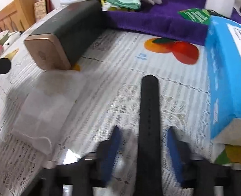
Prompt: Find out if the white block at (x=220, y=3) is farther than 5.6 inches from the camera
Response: Yes.

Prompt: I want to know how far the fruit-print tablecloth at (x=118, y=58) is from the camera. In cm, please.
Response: Its depth is about 19.0 centimetres.

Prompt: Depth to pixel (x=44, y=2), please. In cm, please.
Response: The camera is 60.3 centimetres from pixel (x=44, y=2).

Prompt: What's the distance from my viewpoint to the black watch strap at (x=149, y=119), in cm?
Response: About 12.9 centimetres.

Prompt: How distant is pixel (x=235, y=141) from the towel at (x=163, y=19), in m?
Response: Looks like 0.188 metres.

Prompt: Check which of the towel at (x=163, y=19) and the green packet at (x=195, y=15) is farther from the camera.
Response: The green packet is further.

